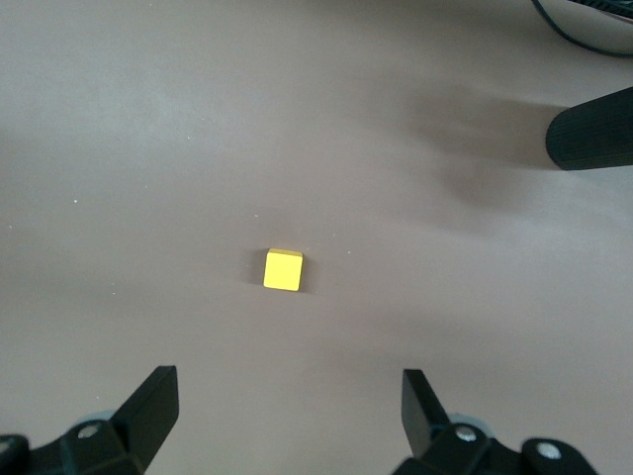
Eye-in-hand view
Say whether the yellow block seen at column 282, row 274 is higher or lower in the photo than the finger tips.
In the photo, the yellow block seen at column 282, row 274 appears higher than the finger tips.
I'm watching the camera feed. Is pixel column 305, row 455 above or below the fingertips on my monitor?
Pixel column 305, row 455 appears below the fingertips in the shot.
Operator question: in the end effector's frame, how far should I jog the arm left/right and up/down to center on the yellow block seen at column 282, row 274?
Move 3.7 cm left and 3.4 cm down.
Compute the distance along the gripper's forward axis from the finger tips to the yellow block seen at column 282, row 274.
37.4 cm forward.
